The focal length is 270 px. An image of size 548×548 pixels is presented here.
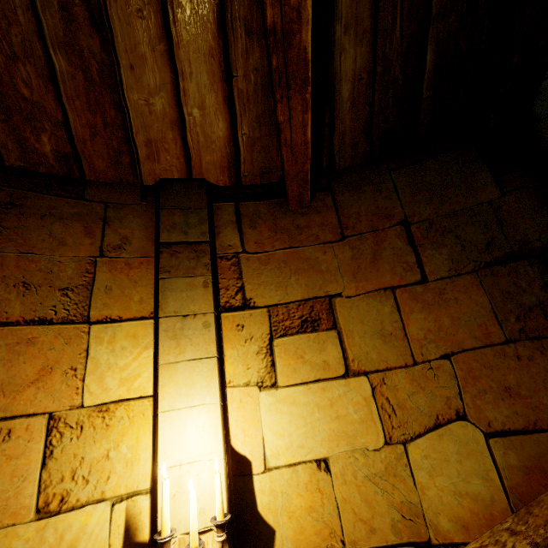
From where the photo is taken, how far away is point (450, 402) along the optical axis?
2.20 m

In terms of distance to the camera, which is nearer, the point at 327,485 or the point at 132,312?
the point at 327,485

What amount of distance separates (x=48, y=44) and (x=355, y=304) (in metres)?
2.93

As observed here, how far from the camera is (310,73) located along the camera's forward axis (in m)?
1.68

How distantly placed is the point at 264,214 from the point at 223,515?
8.42 ft

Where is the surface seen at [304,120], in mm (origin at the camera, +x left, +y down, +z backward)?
(-220, -1113, -1983)

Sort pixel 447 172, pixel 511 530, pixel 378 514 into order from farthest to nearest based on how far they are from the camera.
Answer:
pixel 447 172 → pixel 378 514 → pixel 511 530

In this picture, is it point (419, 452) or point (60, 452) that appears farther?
point (419, 452)

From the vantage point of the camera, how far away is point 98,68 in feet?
6.11

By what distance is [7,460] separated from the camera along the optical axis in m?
1.81

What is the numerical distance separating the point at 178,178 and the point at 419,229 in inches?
99.3

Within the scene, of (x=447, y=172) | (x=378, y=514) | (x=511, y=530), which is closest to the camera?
(x=511, y=530)

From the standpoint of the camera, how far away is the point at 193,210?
2.80 meters

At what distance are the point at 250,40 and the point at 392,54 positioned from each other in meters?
1.07

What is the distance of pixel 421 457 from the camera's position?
84.3 inches

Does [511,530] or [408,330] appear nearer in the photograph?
[511,530]

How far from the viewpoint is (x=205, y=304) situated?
8.07 feet

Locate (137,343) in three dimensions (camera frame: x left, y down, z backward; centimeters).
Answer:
(117, 60, -234)

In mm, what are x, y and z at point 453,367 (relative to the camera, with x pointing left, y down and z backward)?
(-1487, 777, -2271)

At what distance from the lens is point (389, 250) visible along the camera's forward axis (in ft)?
8.91

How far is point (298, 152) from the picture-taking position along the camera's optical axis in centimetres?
227

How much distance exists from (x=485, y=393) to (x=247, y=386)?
1907mm

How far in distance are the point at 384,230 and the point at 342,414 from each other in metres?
1.78
